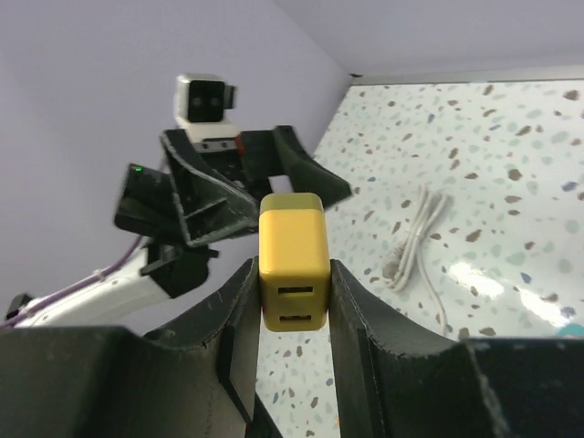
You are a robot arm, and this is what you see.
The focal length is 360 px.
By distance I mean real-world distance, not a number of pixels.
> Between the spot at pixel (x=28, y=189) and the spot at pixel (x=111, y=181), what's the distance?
14.4cm.
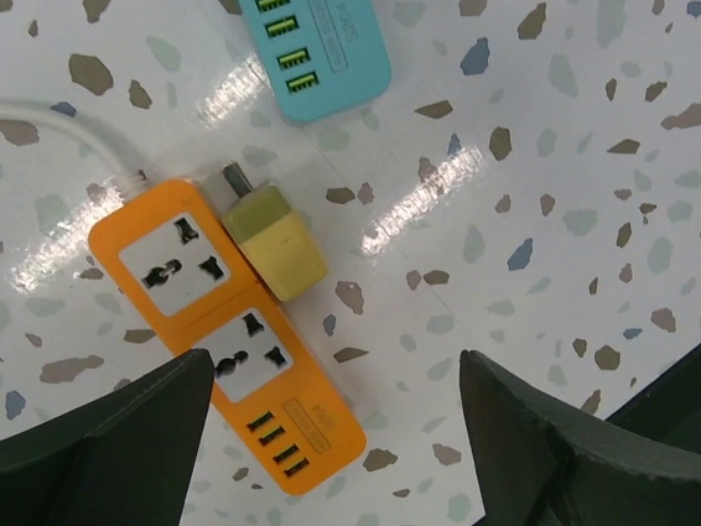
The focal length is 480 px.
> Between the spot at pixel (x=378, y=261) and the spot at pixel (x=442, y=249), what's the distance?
3.5cm.
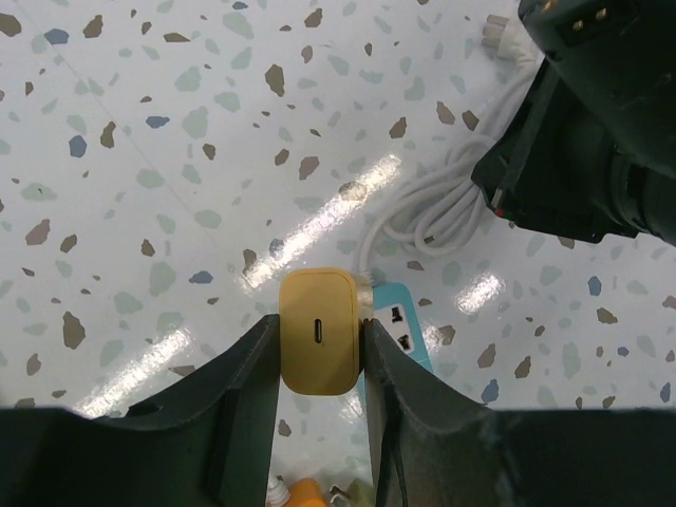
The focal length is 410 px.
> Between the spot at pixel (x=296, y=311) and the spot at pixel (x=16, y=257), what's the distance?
24.7cm.
